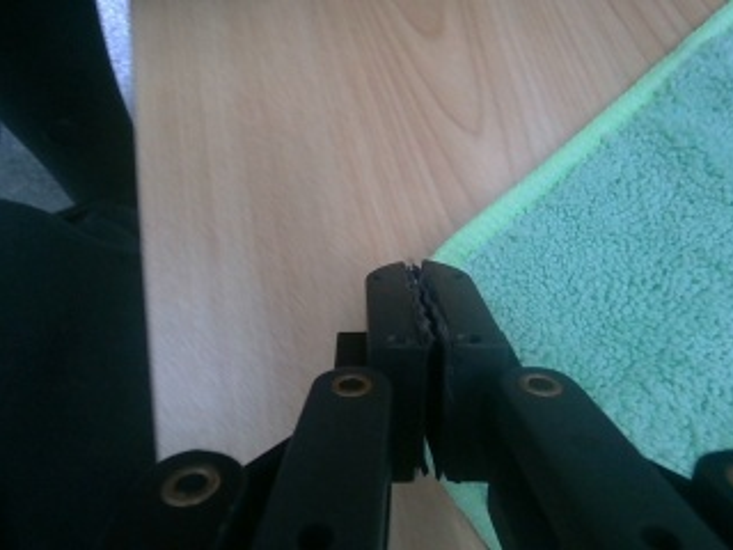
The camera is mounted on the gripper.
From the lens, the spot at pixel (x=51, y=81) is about 26.6 cm away.
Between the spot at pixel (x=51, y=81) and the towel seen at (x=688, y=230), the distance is 30.3 cm.
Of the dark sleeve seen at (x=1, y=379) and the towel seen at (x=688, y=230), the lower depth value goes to the towel.
